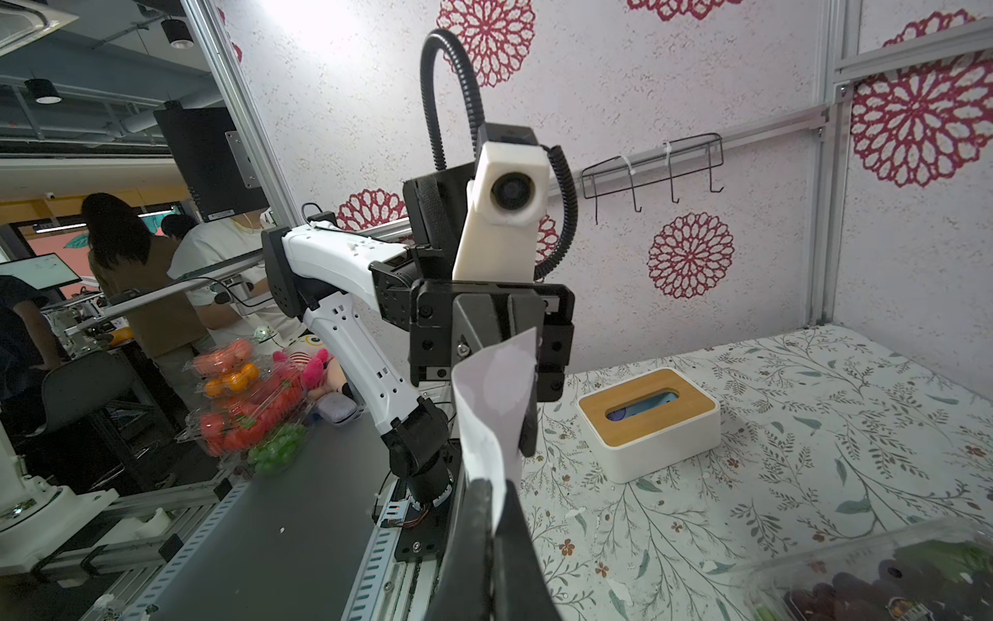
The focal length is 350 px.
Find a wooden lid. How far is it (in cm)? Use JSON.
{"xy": [618, 432], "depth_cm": 49.5}
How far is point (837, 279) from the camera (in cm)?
68.9
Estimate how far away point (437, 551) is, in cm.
46.2
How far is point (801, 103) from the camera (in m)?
0.62
